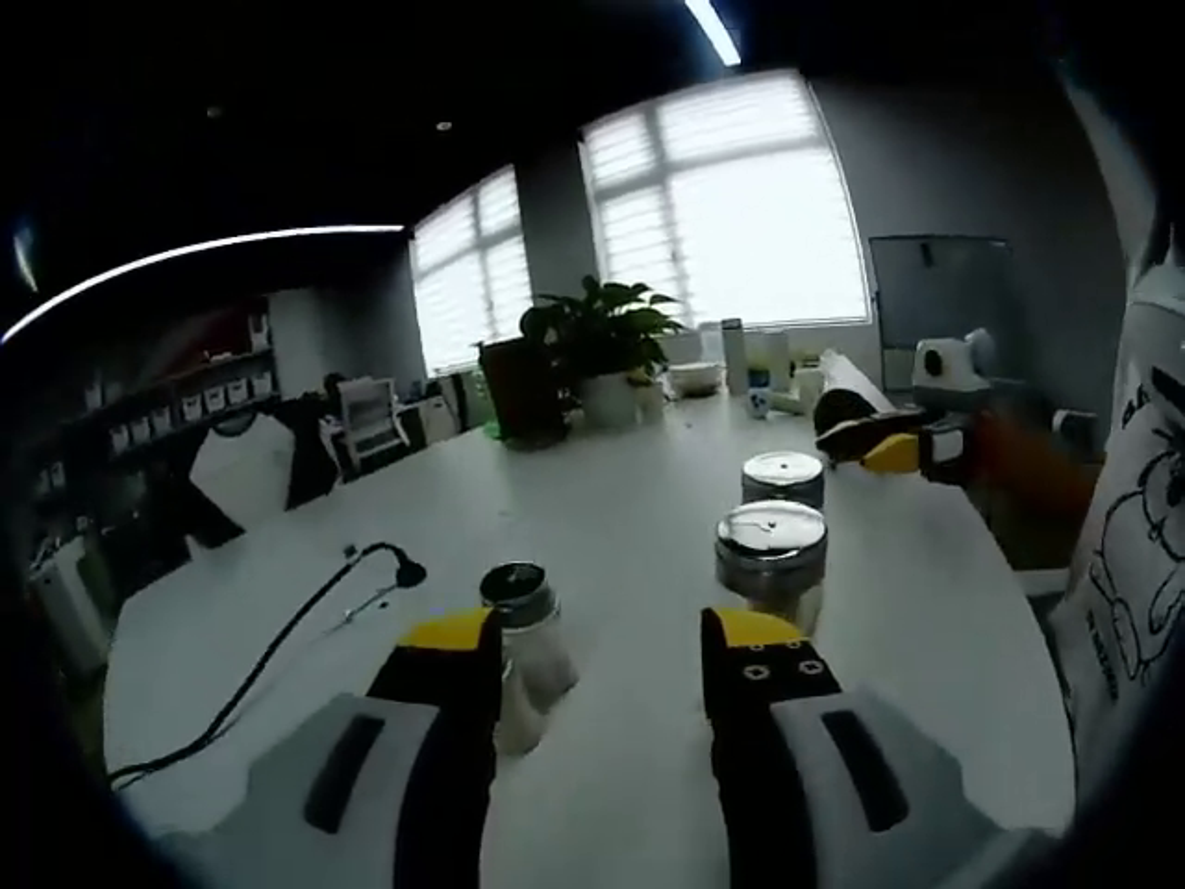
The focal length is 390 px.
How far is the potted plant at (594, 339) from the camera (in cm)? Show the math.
Physical size ≈ 28.1 cm
Endpoints: (567, 388), (624, 286)
Apparent size = √((624 - 567)² + (388 - 286)²) = 117 px
Depth = focal length × physical size / apparent size = 390 × 28.1 / 117 = 93.7 cm
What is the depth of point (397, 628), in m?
0.301
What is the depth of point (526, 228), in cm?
281.5
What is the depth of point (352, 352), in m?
4.368
